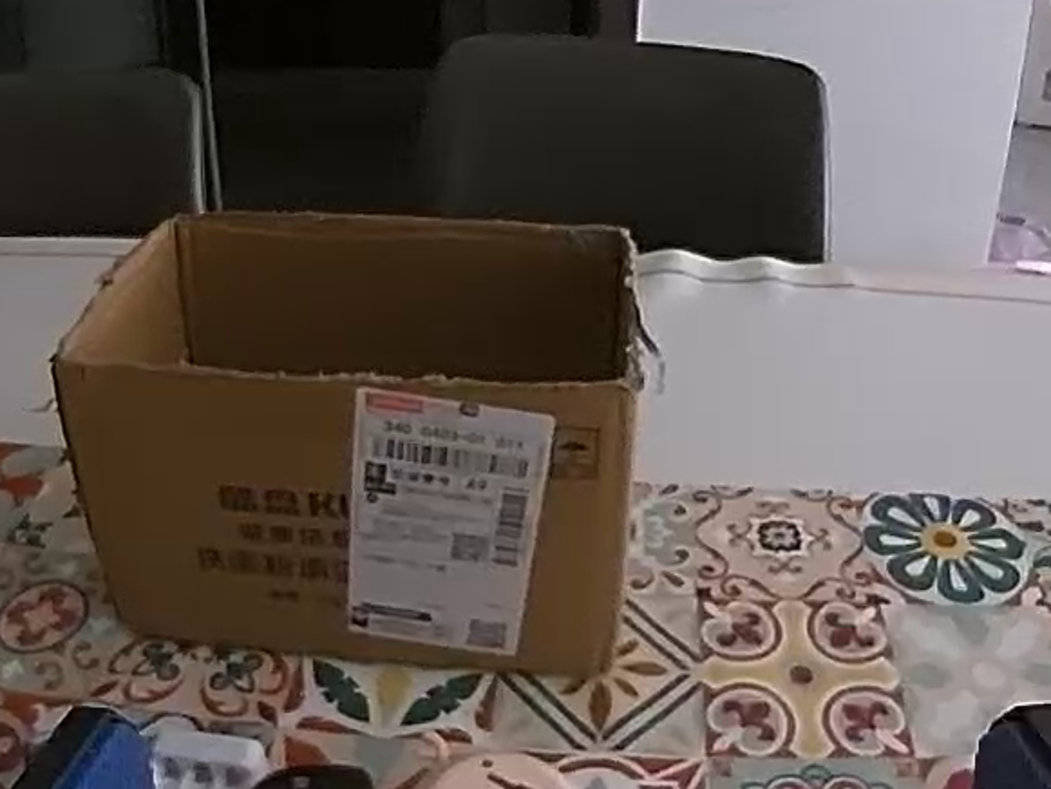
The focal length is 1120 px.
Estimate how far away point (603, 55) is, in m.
0.988
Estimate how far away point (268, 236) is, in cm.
53.1
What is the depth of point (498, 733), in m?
0.461
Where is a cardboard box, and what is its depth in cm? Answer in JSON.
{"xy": [339, 435], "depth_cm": 41.6}
